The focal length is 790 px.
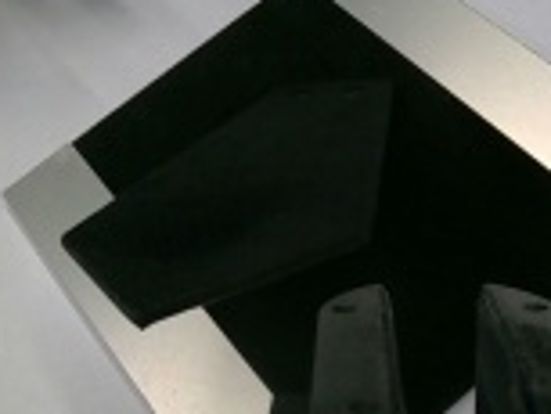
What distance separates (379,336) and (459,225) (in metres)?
0.135

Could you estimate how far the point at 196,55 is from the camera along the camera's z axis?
11.40 inches

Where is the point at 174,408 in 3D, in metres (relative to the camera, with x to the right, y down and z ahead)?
(-0.028, 0.057, 0.221)

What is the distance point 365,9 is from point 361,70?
0.096 feet

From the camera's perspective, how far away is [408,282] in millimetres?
216

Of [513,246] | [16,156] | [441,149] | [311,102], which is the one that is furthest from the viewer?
[16,156]

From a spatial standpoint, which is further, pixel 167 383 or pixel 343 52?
pixel 343 52

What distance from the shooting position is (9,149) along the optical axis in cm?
29.4

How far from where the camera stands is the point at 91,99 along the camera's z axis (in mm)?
295

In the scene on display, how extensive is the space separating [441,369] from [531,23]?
125 millimetres

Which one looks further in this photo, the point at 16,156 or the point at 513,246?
the point at 16,156

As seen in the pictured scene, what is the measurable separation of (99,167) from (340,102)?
8.4cm

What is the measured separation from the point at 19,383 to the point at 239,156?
0.097 metres

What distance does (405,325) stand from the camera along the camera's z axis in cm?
21.0

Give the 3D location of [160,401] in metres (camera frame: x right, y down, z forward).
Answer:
(-0.032, 0.056, 0.224)

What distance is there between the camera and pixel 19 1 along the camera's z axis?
13.19 inches

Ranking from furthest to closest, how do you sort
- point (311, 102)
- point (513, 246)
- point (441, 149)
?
point (311, 102) > point (441, 149) > point (513, 246)

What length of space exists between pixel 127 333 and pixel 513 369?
0.564 feet

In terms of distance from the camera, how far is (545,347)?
0.084m

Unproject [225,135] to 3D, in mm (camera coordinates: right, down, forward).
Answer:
(-15, -23, 264)

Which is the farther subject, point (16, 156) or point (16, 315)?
point (16, 156)

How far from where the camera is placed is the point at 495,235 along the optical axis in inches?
8.51

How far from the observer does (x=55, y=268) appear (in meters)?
0.259
